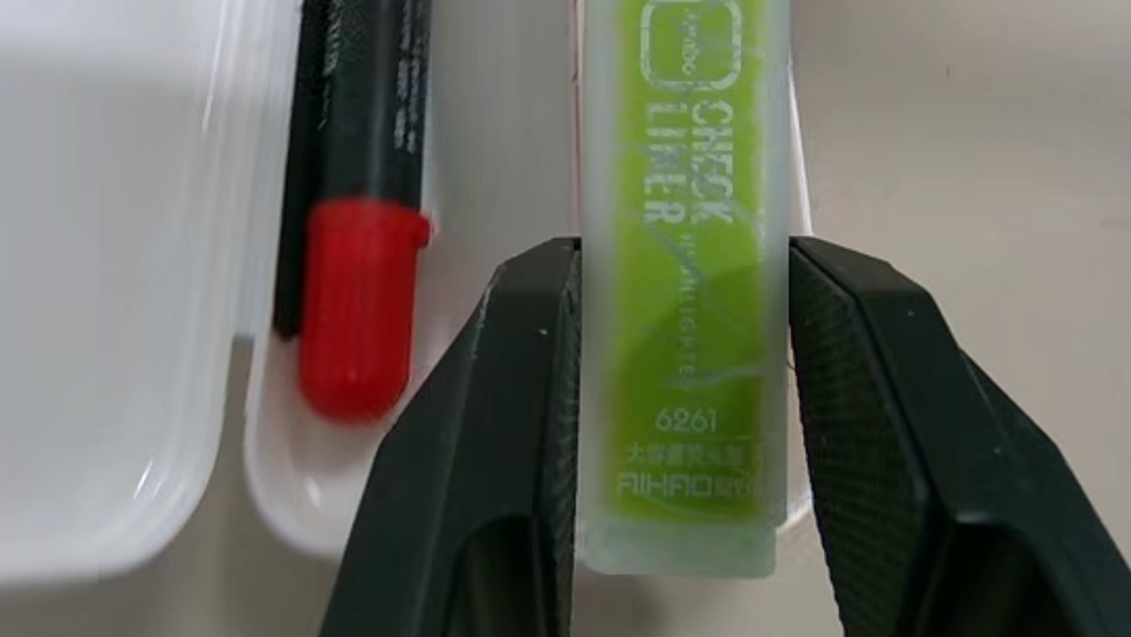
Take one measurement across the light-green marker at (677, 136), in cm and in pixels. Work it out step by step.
Real size ≈ 2.4 cm
Edge pixels: (582, 136), (789, 137)
Apparent size = sqrt((789 - 582)^2 + (137 - 136)^2) = 207 px
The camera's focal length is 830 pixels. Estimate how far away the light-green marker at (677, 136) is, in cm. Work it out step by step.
Distance = focal length * real size / apparent size = 830 * 2.4 / 207 = 9.6 cm
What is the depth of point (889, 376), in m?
0.07
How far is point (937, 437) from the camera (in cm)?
6.3
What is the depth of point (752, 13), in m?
0.09
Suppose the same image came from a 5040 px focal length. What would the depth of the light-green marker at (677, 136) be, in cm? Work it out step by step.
Distance = focal length * real size / apparent size = 5040 * 2.4 / 207 = 58.4 cm
